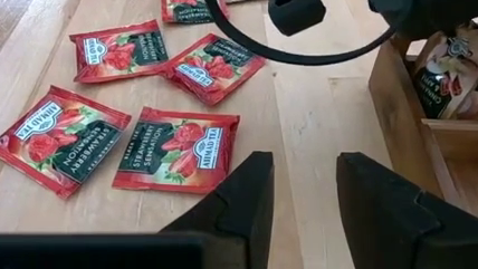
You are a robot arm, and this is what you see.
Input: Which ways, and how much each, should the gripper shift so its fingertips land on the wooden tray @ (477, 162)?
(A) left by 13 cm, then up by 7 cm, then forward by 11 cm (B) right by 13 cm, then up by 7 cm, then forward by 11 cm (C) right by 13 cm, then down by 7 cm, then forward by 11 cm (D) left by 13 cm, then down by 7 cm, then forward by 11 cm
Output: (C) right by 13 cm, then down by 7 cm, then forward by 11 cm
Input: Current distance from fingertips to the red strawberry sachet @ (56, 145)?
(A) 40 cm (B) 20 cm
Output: (B) 20 cm
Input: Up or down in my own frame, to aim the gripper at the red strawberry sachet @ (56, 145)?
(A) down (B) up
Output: (A) down
